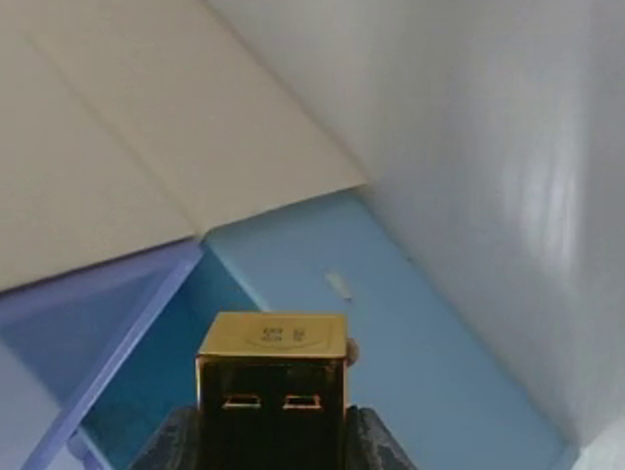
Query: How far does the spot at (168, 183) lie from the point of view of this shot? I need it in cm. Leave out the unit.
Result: 18.6
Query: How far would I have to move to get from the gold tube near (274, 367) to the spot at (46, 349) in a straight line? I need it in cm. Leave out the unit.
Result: 5.4
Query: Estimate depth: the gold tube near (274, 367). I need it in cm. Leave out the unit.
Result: 12.9
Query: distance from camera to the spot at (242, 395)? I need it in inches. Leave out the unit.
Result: 5.1
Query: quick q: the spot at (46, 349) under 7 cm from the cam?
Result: no
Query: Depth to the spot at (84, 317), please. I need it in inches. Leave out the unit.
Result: 6.4
